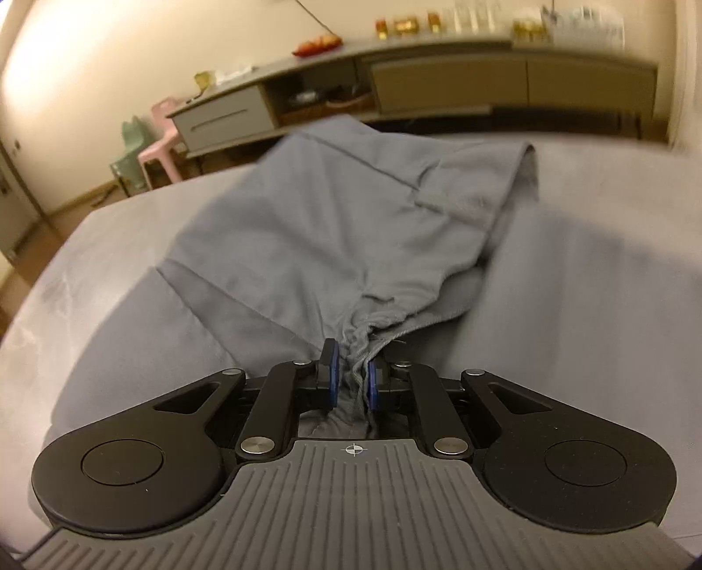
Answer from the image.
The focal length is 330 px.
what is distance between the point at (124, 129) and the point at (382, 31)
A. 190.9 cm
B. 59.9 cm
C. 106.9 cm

A. 190.9 cm

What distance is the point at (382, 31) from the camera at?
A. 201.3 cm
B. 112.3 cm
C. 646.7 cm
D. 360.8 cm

B. 112.3 cm

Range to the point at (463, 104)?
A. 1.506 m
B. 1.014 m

B. 1.014 m

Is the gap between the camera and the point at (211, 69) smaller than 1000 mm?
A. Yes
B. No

B. No

